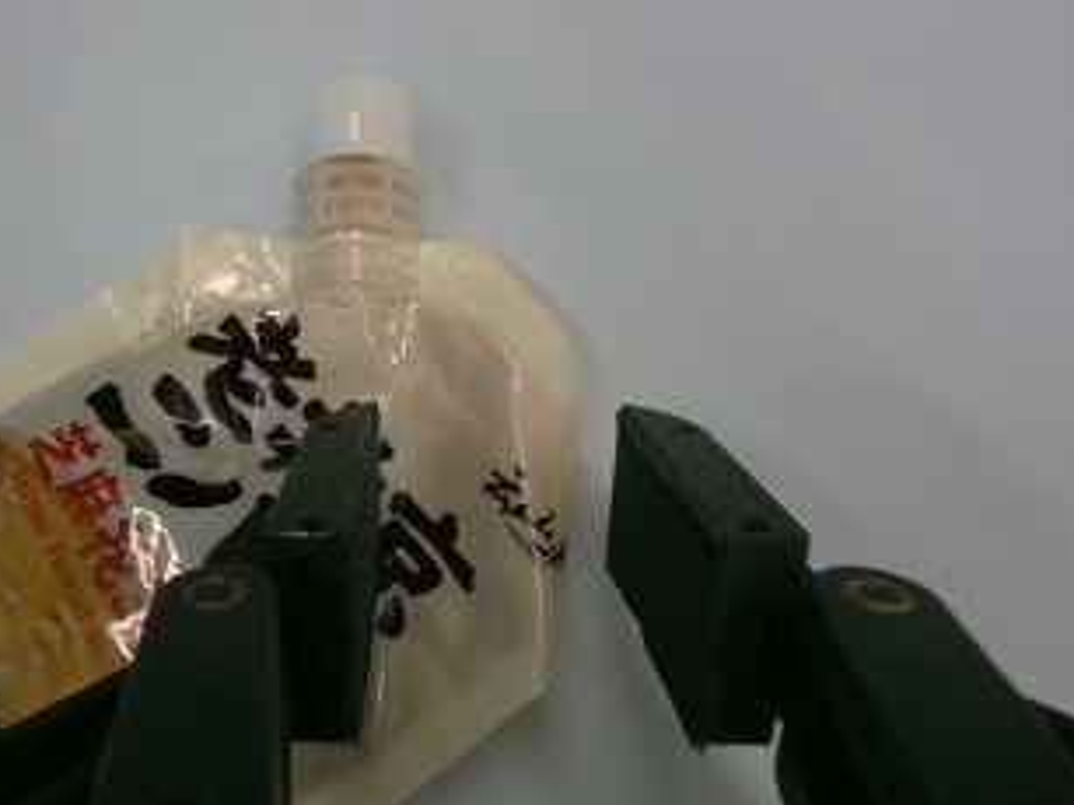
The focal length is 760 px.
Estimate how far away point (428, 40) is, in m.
0.15
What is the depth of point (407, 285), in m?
0.12
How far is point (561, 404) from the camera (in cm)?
11.4
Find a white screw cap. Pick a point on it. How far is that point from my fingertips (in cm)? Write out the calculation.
Where the fingertips would meet: at (492, 463), depth ≈ 11.2 cm
White screw cap: at (365, 113), depth ≈ 12.6 cm
Ahead = object depth - fingertip depth = 12.6 - 11.2 = 1.4 cm
Right of the fingertips ≈ -2.0 cm
Down from the fingertips ≈ -5.7 cm
Distance = √(ahead² + right² + down²) = √(1.4² + (-2.0)² + (-5.7)²) = 6.2 cm
